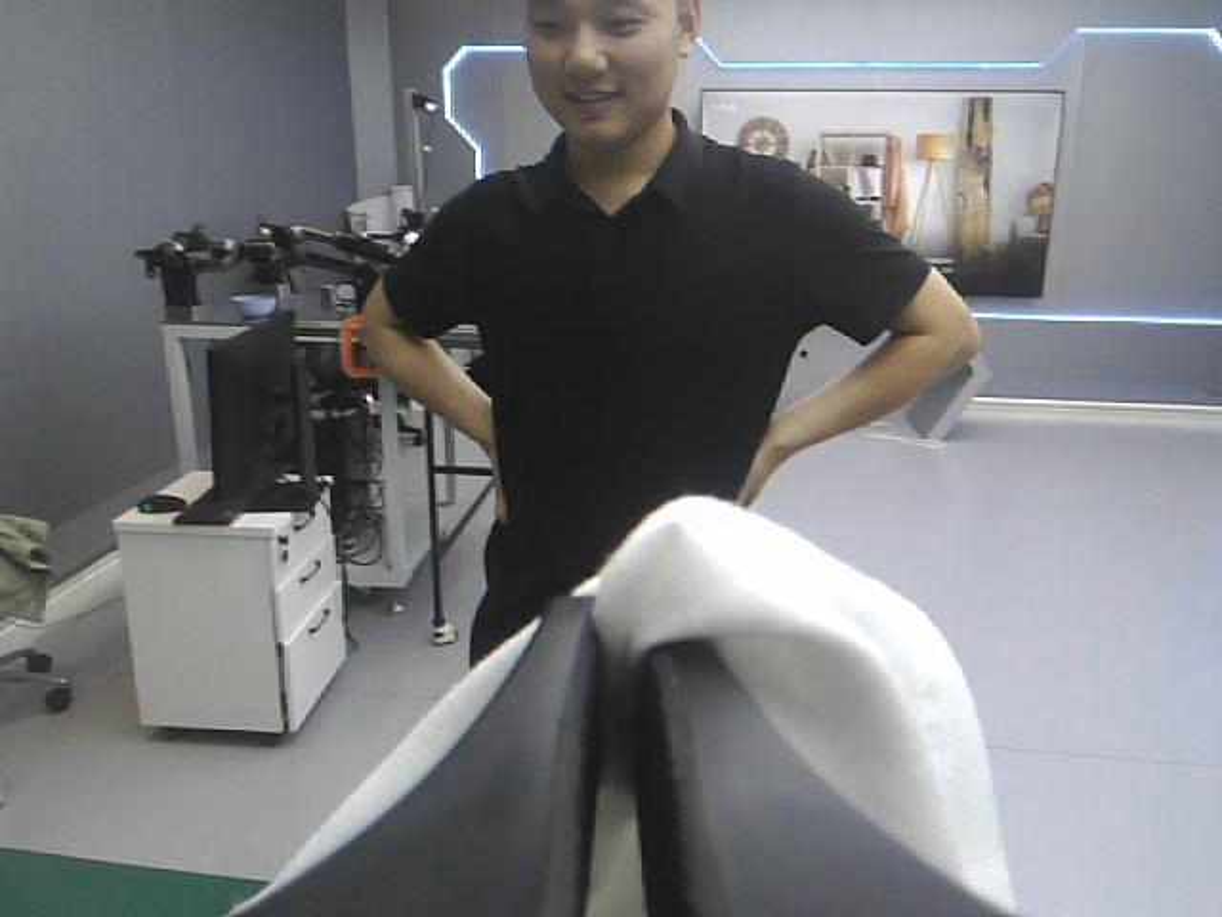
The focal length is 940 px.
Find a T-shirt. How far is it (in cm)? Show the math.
Pixel: (642, 329)
Edges: (493, 400), (854, 205)
Span in pixels = √((854 − 493)² + (400 − 205)²) = 410 px
Real span ≈ 46.4 cm
Depth = focal length × real span ÷ span in pixels = 940 × 46.4 ÷ 410 = 106.4 cm
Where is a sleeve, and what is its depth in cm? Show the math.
Pixel: (860, 276)
Edges: (800, 301), (868, 218)
Span in pixels = √((868 − 800)² + (301 − 218)²) = 107 px
Real span ≈ 11.3 cm
Depth = focal length × real span ÷ span in pixels = 940 × 11.3 ÷ 107 = 99.3 cm
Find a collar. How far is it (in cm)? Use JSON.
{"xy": [545, 180], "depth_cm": 102.9}
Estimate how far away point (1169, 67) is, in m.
5.05
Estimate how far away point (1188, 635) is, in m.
3.03
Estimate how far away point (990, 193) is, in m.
5.31
